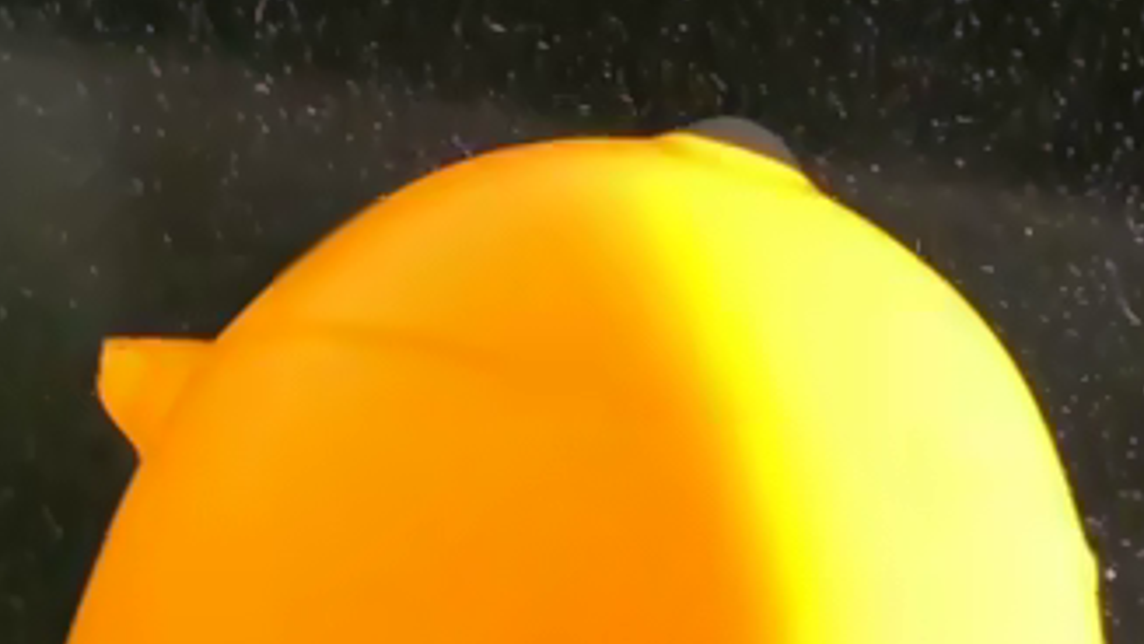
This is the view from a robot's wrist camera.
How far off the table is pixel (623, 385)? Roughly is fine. Its height is 116mm.
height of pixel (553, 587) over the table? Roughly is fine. Its height is 116mm.
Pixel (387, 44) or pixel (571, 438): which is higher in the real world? It's pixel (571, 438).
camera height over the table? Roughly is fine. It's 181mm up.
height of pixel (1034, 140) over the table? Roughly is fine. It's 0mm up.
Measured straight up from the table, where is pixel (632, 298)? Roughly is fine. It's 116mm up.
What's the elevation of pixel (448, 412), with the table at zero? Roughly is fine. Its height is 114mm.
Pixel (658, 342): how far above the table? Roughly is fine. Its height is 116mm.
